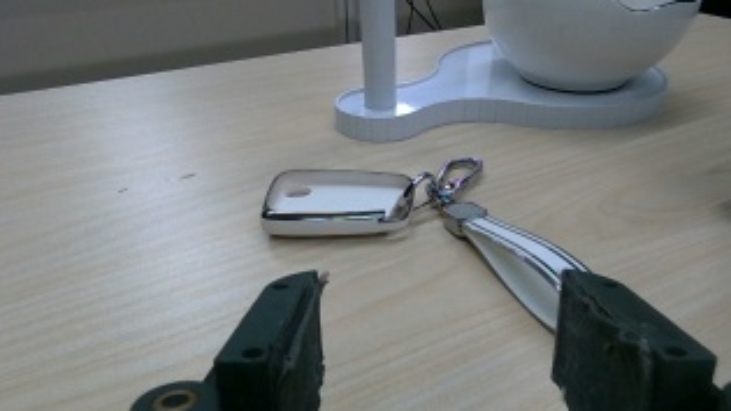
What does the silver key fob near (321, 203) measure lengthwise? Reply in plain English. -> close to 6.5 centimeters
Report the depth value at the silver key fob near (321, 203). Reply in plain English. -> Around 22.5 centimeters.
